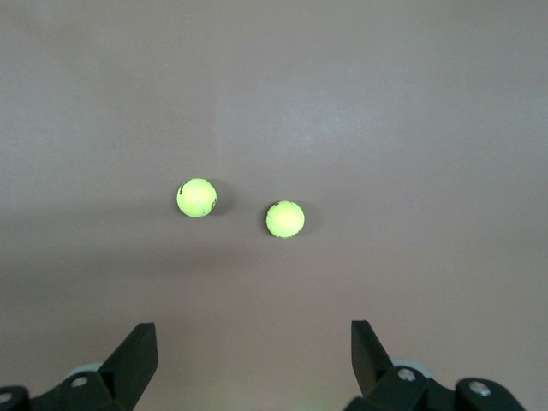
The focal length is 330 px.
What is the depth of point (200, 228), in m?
0.619
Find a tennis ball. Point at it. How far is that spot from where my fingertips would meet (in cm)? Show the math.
Where the fingertips would meet: at (254, 327), depth ≈ 16.4 cm
Tennis ball: at (197, 194), depth ≈ 54.8 cm
Ahead = object depth - fingertip depth = 54.8 - 16.4 = 38.4 cm
Right of the fingertips ≈ -11.9 cm
Down from the fingertips ≈ -8.0 cm
Distance = √(ahead² + right² + down²) = √(38.4² + (-11.9)² + (-8.0)²) = 41.0 cm
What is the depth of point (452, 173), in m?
0.625
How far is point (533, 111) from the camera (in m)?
0.612
